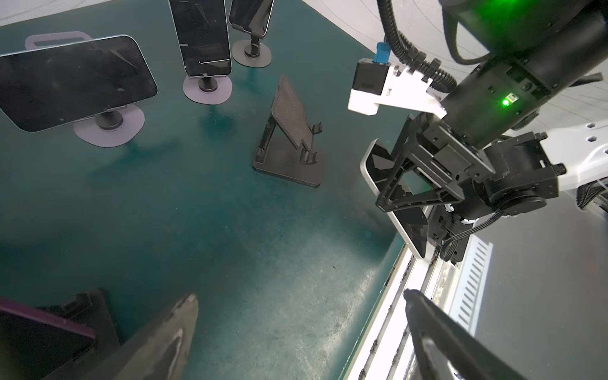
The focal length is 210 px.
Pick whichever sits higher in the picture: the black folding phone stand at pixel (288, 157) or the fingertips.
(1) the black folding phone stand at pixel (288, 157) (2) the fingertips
1
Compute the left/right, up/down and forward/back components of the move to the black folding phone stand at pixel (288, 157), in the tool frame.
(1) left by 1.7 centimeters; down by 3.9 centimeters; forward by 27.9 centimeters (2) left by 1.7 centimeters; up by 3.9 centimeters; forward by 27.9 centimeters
1
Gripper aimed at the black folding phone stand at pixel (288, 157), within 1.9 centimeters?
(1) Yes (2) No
2
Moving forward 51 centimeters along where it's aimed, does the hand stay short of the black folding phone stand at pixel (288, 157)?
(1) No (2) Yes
1
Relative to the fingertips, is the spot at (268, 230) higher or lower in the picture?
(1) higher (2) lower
1
